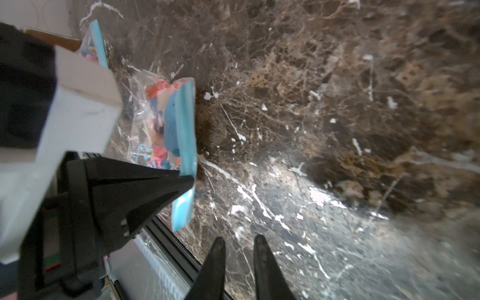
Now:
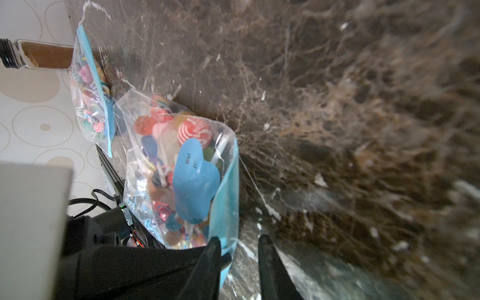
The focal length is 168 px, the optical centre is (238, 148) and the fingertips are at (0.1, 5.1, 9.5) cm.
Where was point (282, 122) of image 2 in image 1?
[245, 78]
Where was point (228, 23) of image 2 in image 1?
[217, 25]
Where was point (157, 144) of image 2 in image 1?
[158, 102]
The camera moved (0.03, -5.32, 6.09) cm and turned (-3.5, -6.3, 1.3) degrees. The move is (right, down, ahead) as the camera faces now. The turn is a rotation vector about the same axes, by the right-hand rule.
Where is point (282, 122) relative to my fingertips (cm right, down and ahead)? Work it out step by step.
In image 1: (245, 78)
Lens distortion: small, but non-square pixels can throw off triangulation
Estimated depth ~ 7.8 cm
Right of the camera = (x - centre x) * depth / focal length = (282 - 238) * 7.8 / 168 = 2.0 cm
Down from the camera = (y - centre y) * depth / focal length = (122 - 148) * 7.8 / 168 = -1.2 cm
Offset = (right, down, depth) - fingertips = (2.0, -1.2, 7.8) - (0.1, 5.1, 9.5) = (1.9, -6.3, -1.7) cm
Between the fingers? no
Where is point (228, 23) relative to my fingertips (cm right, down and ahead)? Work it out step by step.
In image 1: (217, 25)
Lens distortion: small, but non-square pixels can throw off triangulation
Estimated depth ~ 8.5 cm
Right of the camera ~ -0.5 cm
Down from the camera ~ -5.9 cm
Offset = (right, down, depth) - fingertips = (-0.5, -5.9, 8.5) - (0.1, 5.1, 9.5) = (-0.6, -11.0, -1.0) cm
Between the fingers? no
